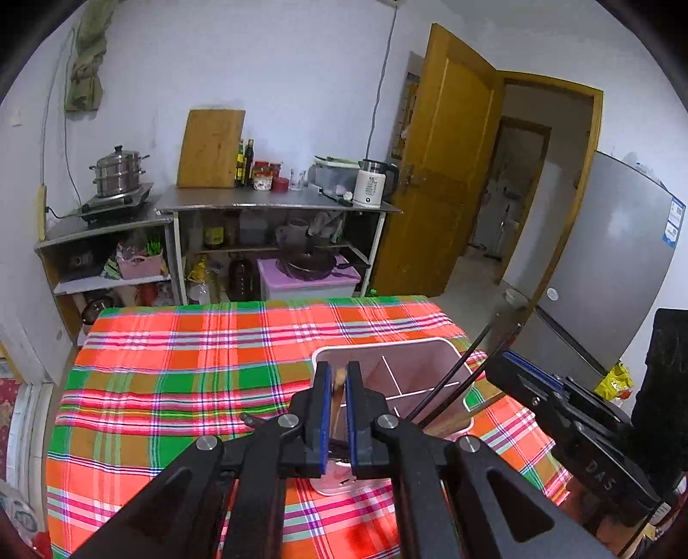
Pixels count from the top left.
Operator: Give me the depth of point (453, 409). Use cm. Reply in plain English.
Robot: The estimated depth of point (453, 409) from the camera is 23.5 cm.
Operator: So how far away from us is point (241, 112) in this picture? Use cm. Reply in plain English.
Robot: In camera coordinates, point (241, 112) has a depth of 104.6 cm.
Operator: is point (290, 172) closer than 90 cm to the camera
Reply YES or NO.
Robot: NO
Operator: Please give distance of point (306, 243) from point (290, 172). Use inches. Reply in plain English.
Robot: The direct distance between point (306, 243) and point (290, 172) works out to 17.2 in.
